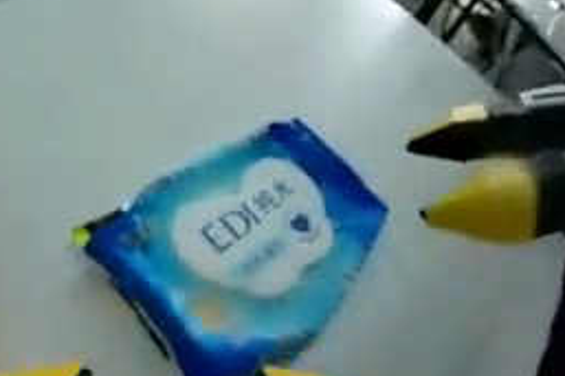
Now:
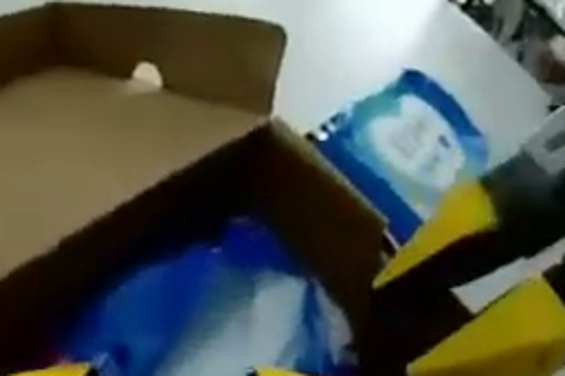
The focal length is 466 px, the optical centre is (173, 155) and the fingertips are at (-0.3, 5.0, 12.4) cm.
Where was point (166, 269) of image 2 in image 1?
out of view
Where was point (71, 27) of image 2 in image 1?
out of view
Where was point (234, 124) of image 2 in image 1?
out of view
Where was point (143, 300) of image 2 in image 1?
out of view
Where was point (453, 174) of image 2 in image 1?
[298, 273]
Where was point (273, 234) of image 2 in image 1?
out of view
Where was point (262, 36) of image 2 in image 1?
out of view
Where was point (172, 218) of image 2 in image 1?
out of view
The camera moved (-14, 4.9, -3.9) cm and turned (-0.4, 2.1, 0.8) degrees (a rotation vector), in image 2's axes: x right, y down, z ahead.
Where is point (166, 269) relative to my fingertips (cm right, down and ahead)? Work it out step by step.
Match in image 1: out of view, so can't triangulate
Depth by eye ~ 16.1 cm
Right of the camera = (x - centre x) * depth / focal length = (166 - 173) * 16.1 / 466 = -0.2 cm
Down from the camera = (y - centre y) * depth / focal length = (269 - 155) * 16.1 / 466 = 3.9 cm
Offset = (right, down, depth) - fingertips = (-0.2, 3.9, 16.1) - (-0.3, 5.0, 12.4) = (0.1, -1.1, 3.7) cm
If I closed now, would that point be between the fingertips? no
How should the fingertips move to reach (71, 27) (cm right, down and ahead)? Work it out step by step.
Match in image 1: out of view, so can't triangulate
Depth by eye ~ 26.2 cm
Right of the camera ~ -6.0 cm
Down from the camera ~ -7.5 cm
Offset = (right, down, depth) - fingertips = (-6.0, -7.5, 26.2) - (-0.3, 5.0, 12.4) = (-5.7, -12.5, 13.8) cm
If I closed now, would that point be between the fingertips? no
